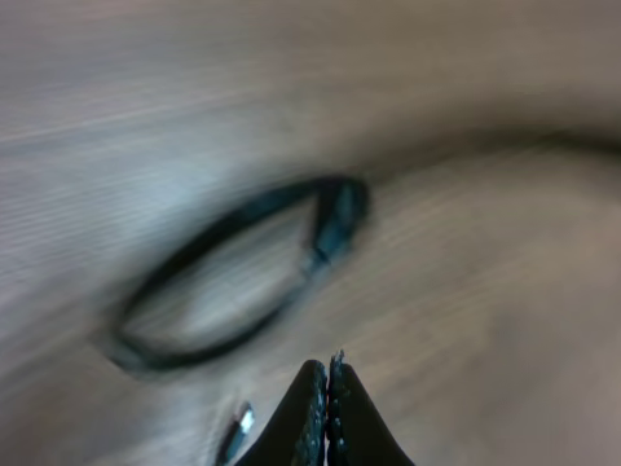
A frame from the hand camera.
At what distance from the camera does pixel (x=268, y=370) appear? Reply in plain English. Pixel (x=268, y=370) appears at a camera distance of 323 mm.
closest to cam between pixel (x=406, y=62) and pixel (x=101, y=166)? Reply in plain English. Of pixel (x=101, y=166) and pixel (x=406, y=62), the one nearer the lens is pixel (x=101, y=166).
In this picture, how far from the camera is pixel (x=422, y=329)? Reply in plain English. From the lens, pixel (x=422, y=329) is about 379 mm away.
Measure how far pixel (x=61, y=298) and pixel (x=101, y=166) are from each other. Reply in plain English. The estimated distance from pixel (x=101, y=166) to pixel (x=61, y=298) is 93 mm.
